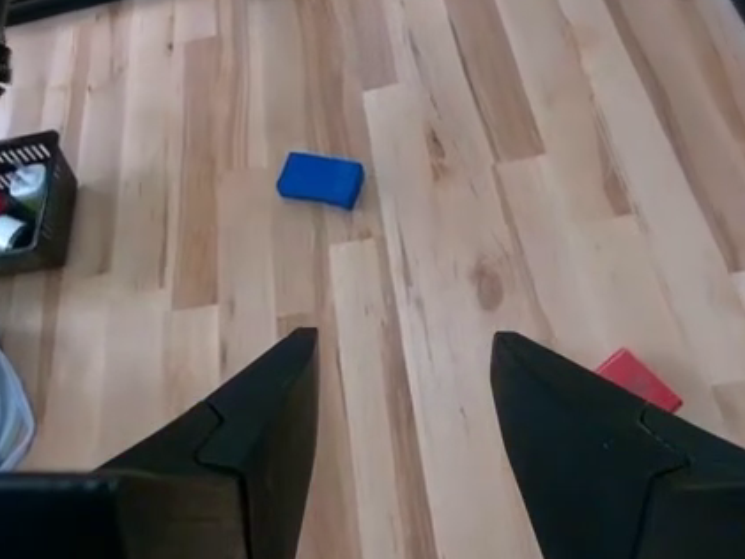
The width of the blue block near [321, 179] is 1.4 in.
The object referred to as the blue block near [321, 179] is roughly 2.5 in long.
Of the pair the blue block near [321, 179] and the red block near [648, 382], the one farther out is the blue block.
